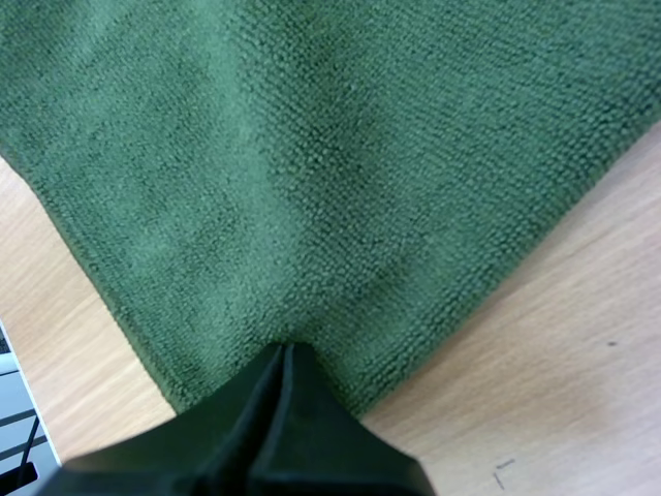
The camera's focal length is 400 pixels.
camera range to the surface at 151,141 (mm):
131
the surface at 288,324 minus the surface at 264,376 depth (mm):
24
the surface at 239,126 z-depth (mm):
118
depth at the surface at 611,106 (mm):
91
